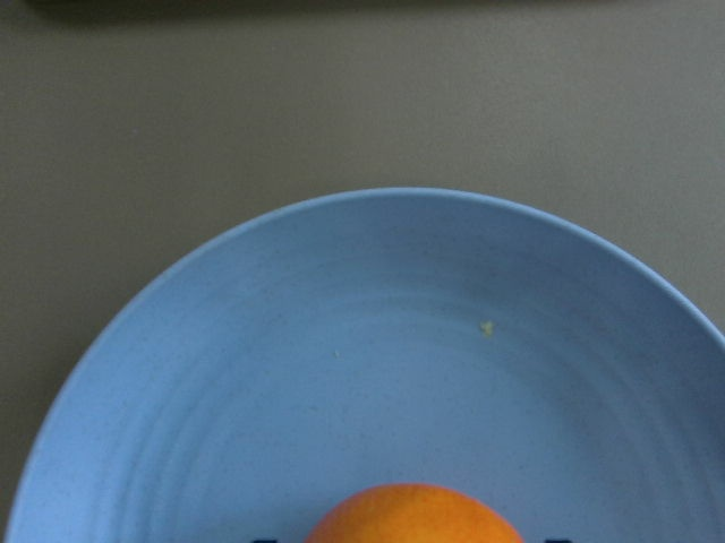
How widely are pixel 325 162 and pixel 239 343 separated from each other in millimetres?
73

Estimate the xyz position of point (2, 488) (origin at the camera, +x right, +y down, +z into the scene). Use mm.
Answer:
(-122, 74, 176)

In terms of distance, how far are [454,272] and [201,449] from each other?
3.97 inches

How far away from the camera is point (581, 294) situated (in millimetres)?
166

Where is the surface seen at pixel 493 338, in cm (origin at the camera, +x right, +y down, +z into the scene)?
(4.3, 2.3, 17.4)

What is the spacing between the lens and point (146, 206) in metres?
0.193

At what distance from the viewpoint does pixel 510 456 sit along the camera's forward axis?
16.8 centimetres

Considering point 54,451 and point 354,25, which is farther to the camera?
point 354,25

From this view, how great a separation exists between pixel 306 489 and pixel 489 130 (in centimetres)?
14.1

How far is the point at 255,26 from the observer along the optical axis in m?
0.206

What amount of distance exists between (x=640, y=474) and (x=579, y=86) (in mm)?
137

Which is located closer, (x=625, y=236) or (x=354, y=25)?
(x=625, y=236)

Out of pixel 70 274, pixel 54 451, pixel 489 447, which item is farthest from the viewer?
pixel 70 274

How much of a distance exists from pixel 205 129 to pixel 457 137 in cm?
9.4

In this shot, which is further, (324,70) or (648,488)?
(324,70)

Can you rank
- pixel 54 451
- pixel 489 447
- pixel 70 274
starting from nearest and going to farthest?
pixel 54 451 < pixel 489 447 < pixel 70 274

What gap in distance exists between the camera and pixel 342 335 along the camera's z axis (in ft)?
0.576

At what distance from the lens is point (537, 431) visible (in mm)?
169

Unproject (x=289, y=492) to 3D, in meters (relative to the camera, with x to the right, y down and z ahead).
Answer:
(-0.024, 0.072, 0.169)

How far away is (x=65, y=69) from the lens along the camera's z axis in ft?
0.674

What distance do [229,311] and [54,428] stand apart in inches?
2.29

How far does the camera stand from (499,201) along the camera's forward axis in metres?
0.157

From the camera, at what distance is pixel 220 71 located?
0.664 feet
